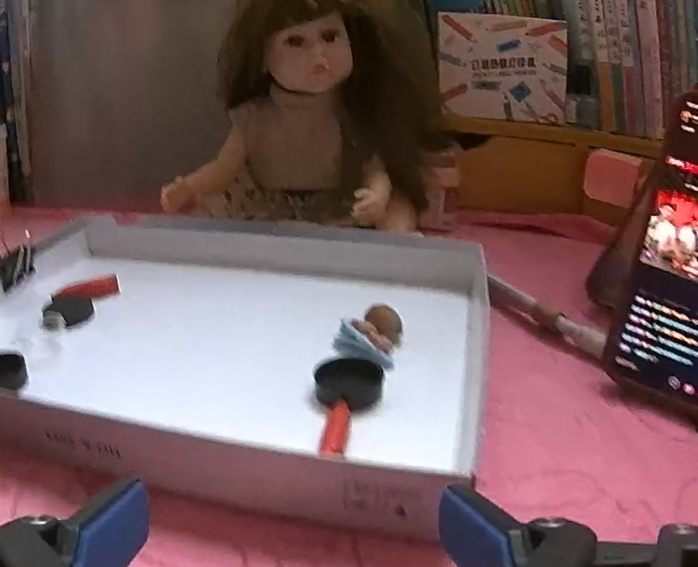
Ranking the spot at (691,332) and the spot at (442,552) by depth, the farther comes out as the spot at (691,332).
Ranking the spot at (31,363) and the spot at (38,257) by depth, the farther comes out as the spot at (38,257).
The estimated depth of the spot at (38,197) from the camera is 58.2 cm.
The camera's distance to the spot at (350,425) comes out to 26.8 cm.
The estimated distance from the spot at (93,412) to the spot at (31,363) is 12.0 cm.
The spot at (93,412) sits 21.2 cm from the camera.
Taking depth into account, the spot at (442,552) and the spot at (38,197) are 56.1 cm apart.
